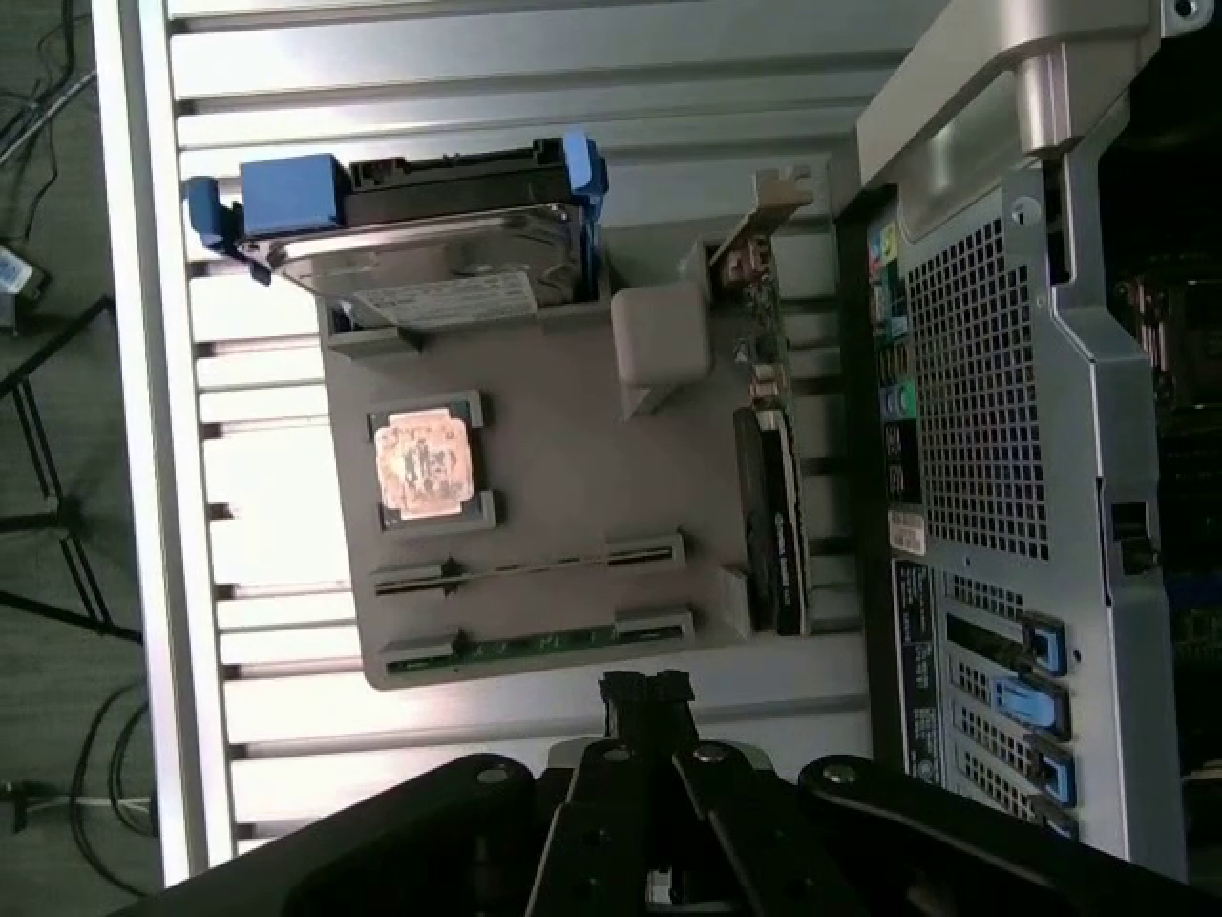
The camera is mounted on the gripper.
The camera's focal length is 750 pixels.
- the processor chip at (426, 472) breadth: 4.2 cm.
